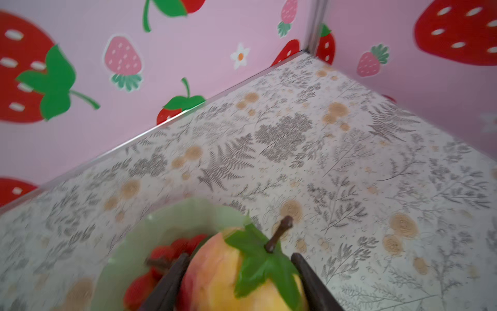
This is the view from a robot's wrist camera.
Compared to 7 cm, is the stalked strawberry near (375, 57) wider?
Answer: no
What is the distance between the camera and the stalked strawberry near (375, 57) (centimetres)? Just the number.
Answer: 45.0
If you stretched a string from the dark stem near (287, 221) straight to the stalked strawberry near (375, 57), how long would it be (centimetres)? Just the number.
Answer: 55.4
